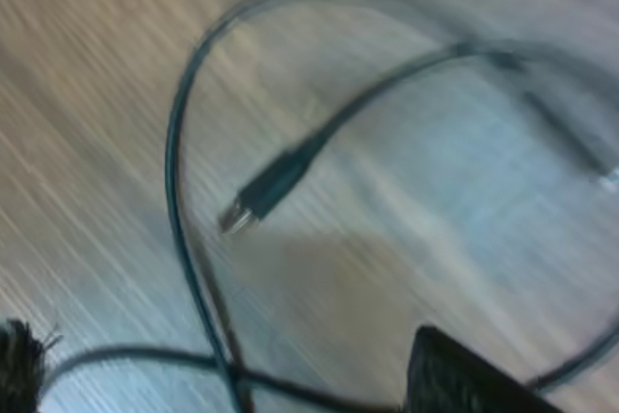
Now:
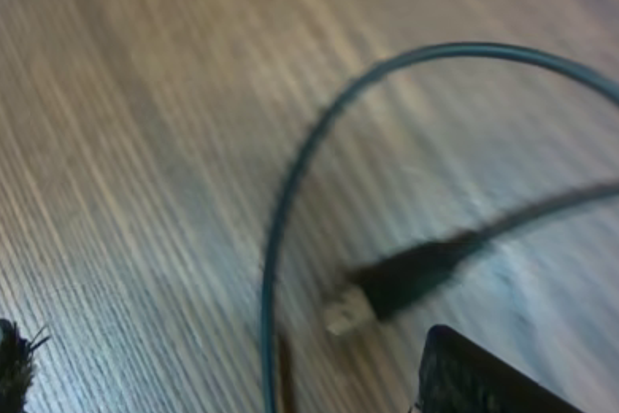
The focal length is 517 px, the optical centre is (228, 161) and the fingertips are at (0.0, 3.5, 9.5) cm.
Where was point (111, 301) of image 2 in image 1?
[71, 264]
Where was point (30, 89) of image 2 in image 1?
out of view
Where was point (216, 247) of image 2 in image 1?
[134, 197]
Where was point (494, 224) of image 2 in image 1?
[324, 128]
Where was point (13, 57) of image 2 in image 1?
out of view
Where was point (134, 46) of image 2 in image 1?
[33, 65]
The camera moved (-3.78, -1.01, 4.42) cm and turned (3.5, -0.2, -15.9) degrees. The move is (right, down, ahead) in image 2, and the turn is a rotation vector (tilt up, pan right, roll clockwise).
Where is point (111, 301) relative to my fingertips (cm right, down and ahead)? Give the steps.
In image 1: (71, 264)
Lens distortion: small
With the camera's turn undone = (71, 264) rotated by (-3.5, 0.2, 15.9) degrees = (44, 249)
Parallax in x = 44 - 111 = -67 px
Pixels from centre = 44 - 228 = -184 px
Depth = (focal length · move right - pixels from centre · move ahead) / parallax = (517 · (-3.78) - (-184) · 4.42) / (-67) = (-1954.26 - (-813.28)) / (-67) = -1140.98 / (-67) = 17.0 cm
Right of the camera = (x - centre x) · depth / focal length = (111 - 228) · 17.0 / 517 = -3.8 cm
Down from the camera = (y - centre y) · depth / focal length = (301 - 161) · 17.0 / 517 = 4.6 cm
Offset = (right, down, depth) - fingertips = (-3.8, 4.6, 17.0) - (0.0, 3.5, 9.5) = (-3.8, 1.1, 7.5) cm
Is that point where the fingertips would close? no
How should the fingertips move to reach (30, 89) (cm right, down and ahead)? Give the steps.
In image 1: out of view, so can't triangulate
Depth ≈ 18.4 cm
Right of the camera = (x - centre x) · depth / focal length = (30 - 228) · 18.4 / 517 = -7.0 cm
Down from the camera = (y - centre y) · depth / focal length = (89 - 161) · 18.4 / 517 = -2.6 cm
Offset = (right, down, depth) - fingertips = (-7.0, -2.6, 18.4) - (0.0, 3.5, 9.5) = (-7.0, -6.1, 8.9) cm
Is that point where the fingertips would close? no
